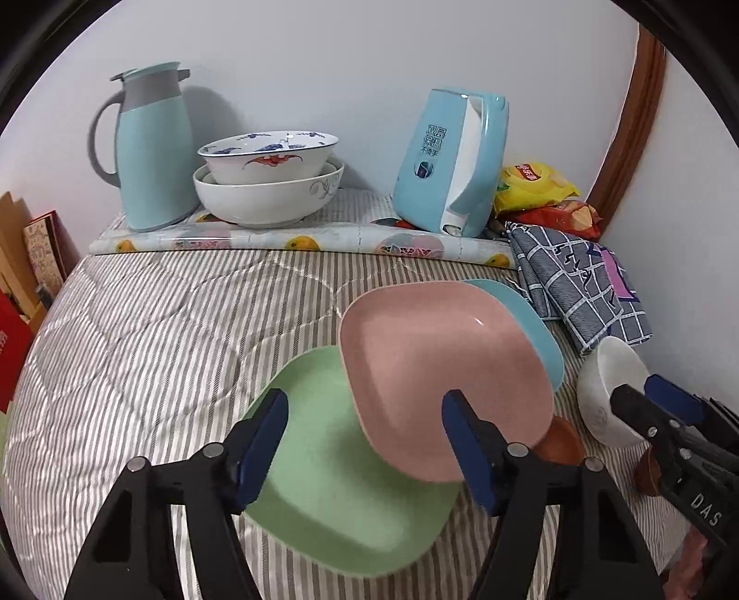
please estimate depth for pixel x=366, y=416
Answer in millimeters. Tell me briefly. Answer: 150 millimeters from the camera.
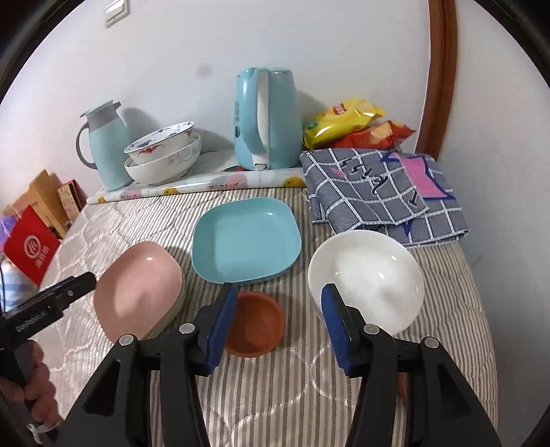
please estimate depth for pixel x=202, y=92
Answer in millimeters. Tell me briefly. Answer: 407 millimeters from the camera.
